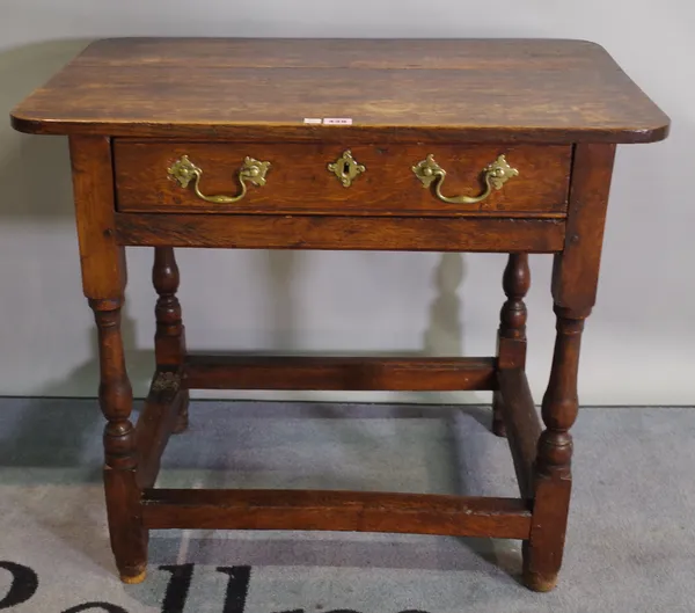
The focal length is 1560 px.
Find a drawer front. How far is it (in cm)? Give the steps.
Pixel: (329, 189)
Opposite edges: (117, 175), (565, 182)
Span in the image = √((565 - 117)² + (182 - 175)²) = 448 px
Real span ≈ 56.8 cm
Depth = focal length × real span / span in the image = 1560 × 56.8 / 448 = 197.8 cm
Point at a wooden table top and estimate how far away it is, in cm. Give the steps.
Pixel: (345, 89)
Opposite edges: (21, 103), (665, 117)
Span in the image = √((665 - 21)² + (117 - 103)²) = 644 px
Real span ≈ 84.9 cm
Depth = focal length × real span / span in the image = 1560 × 84.9 / 644 = 205.7 cm
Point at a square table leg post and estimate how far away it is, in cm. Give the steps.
Pixel: (565, 363)
Opposite edges: (538, 589), (593, 144)
Span in the image = √((593 - 538)² + (589 - 144)²) = 448 px
Real span ≈ 60.4 cm
Depth = focal length × real span / span in the image = 1560 × 60.4 / 448 = 210.3 cm
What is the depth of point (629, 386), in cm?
270.6
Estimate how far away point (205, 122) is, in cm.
193.5
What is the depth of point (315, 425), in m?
2.644
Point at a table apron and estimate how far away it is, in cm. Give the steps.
Pixel: (341, 234)
Opposite edges: (115, 227), (563, 238)
Span in the image = √((563 - 115)² + (238 - 227)²) = 448 px
Real span ≈ 57.7 cm
Depth = focal length × real span / span in the image = 1560 × 57.7 / 448 = 200.9 cm
